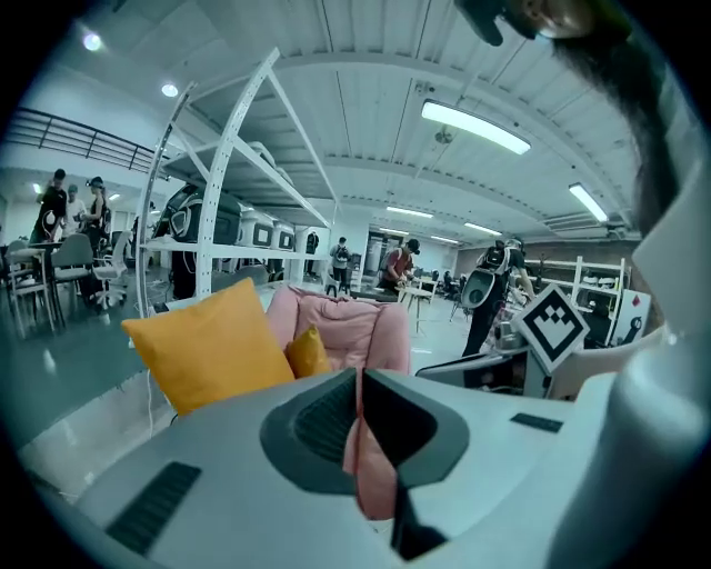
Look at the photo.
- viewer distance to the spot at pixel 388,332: 25 inches.
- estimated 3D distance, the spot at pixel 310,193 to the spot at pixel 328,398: 92 inches.
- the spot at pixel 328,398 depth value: 3 inches.
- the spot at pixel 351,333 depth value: 27 inches.
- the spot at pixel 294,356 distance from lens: 21 inches.
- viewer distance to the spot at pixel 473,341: 62 inches.
